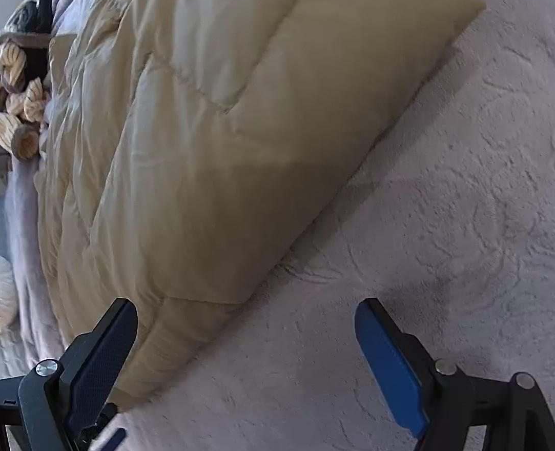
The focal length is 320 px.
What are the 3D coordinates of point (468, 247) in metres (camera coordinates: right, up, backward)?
(0.075, -0.009, -0.108)

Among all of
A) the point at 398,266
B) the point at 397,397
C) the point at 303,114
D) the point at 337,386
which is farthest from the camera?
the point at 337,386

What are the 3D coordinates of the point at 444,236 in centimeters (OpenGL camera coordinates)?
(6.8, -0.5, -11.5)

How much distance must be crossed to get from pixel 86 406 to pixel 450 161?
0.149 meters

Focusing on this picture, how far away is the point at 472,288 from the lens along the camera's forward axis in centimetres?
10.7

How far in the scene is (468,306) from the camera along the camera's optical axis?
0.108m

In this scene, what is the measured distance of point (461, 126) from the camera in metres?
0.104

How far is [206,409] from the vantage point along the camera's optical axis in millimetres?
244

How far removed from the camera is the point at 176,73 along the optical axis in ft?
0.420

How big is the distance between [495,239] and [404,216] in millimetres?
41

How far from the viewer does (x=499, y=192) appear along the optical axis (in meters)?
0.096

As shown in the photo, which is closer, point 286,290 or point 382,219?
point 382,219

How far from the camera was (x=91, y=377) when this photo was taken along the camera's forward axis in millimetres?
72

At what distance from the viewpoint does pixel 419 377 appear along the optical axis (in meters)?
0.073

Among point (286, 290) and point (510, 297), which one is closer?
point (510, 297)

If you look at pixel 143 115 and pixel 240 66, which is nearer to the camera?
pixel 240 66

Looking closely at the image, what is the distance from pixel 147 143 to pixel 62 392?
11.6cm

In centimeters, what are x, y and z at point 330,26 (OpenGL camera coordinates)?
(1.9, 6.6, -8.9)

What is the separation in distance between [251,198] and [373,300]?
6.2 centimetres

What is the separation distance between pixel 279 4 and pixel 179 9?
61 mm

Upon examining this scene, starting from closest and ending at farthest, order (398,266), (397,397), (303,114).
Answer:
(397,397), (303,114), (398,266)

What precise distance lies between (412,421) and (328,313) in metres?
0.092

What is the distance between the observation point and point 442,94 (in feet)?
0.349
